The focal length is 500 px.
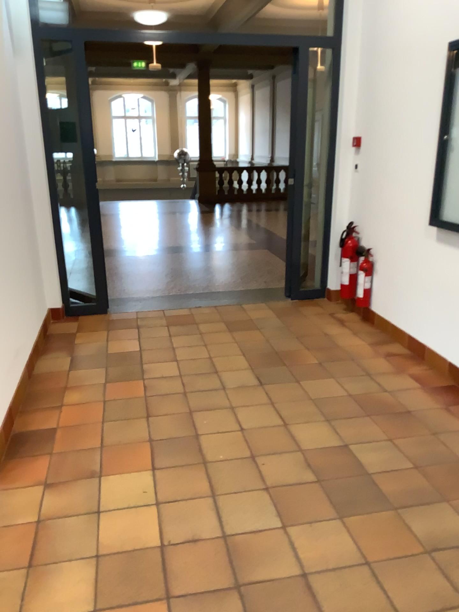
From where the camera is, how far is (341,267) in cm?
466

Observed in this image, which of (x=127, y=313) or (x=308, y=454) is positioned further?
(x=127, y=313)

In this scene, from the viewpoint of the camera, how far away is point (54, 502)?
222 cm

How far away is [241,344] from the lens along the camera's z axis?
397 centimetres

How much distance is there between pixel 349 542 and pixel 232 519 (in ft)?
1.59

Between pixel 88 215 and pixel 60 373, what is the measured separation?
5.13ft

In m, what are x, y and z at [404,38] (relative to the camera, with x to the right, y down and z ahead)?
(1.25, -1.87, 3.60)

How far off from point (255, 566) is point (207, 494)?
446 millimetres

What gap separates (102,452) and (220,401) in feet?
2.61

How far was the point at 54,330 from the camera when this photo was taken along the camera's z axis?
13.8 ft

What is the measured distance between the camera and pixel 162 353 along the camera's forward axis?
3783mm

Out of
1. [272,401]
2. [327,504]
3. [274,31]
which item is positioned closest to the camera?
[327,504]

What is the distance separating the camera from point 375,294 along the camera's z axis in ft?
14.4

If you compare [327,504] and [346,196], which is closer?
[327,504]

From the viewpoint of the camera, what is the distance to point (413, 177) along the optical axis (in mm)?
3607

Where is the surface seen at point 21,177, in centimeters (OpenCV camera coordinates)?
(-140, -83, 340)

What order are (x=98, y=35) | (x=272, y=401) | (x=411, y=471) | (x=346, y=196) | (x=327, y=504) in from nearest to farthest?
1. (x=327, y=504)
2. (x=411, y=471)
3. (x=272, y=401)
4. (x=98, y=35)
5. (x=346, y=196)

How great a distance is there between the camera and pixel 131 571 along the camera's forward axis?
186 cm

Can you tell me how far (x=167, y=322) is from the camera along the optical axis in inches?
174

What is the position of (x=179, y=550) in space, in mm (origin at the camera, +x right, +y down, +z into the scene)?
(-191, 975, 1958)

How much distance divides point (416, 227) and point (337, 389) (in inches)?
52.2

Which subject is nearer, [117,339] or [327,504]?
[327,504]

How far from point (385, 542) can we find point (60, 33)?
4.10 meters
